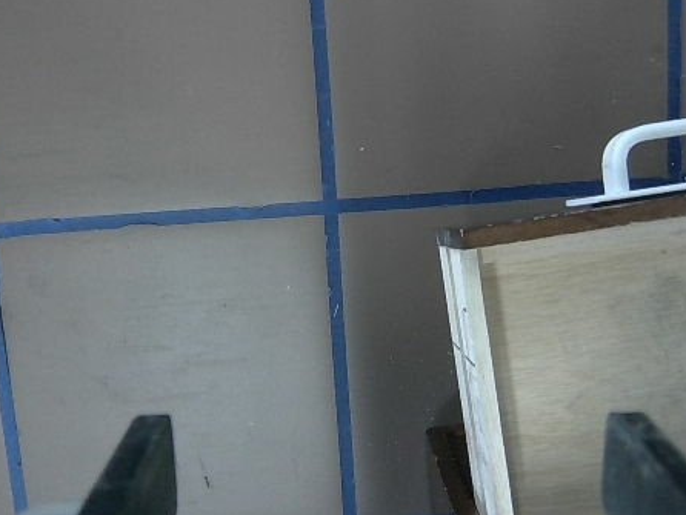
| the spot at pixel 219,134 camera distance (inches) | 19.2 |
| the spot at pixel 574,171 camera range (inches) | 19.6 |
| camera-to-spot at pixel 608,392 distance (inches) | 15.3 |
| the spot at pixel 302,503 depth estimate (inches) | 20.7 |
| the spot at pixel 248,289 depth estimate (inches) | 19.9 |
| nearer item, the spot at pixel 460,196 vs the spot at pixel 622,346 | spot at pixel 622,346 |
